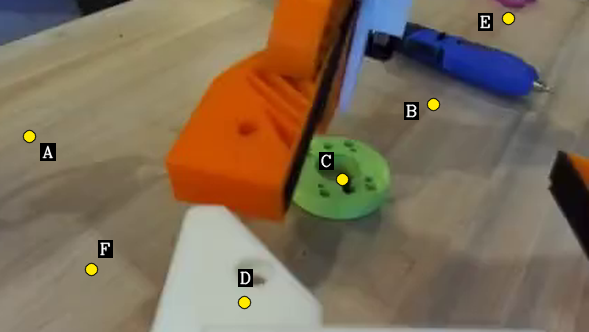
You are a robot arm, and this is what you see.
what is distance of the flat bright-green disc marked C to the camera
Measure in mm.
403 millimetres
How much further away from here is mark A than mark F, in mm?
111 millimetres
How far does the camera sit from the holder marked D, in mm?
98 millimetres
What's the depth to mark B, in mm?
541 millimetres
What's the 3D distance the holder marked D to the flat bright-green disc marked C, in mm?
309 millimetres
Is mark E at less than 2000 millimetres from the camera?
yes
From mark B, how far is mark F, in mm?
371 millimetres
